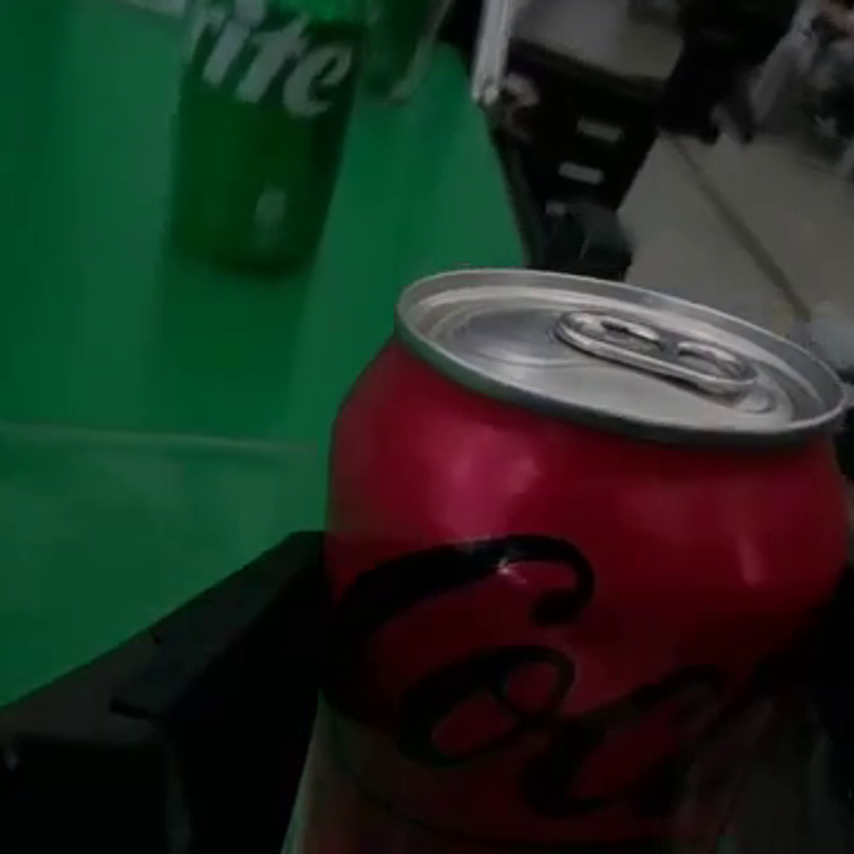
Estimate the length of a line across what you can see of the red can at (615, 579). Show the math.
Actual size ~ 5.7 cm
Endpoints: (326, 552), (829, 600)
Size in pixels = sqrt((829 - 326)**2 + (600 - 552)**2) = 505 px
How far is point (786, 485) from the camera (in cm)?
8.1
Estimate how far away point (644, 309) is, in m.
0.107
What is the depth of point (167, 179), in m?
0.360
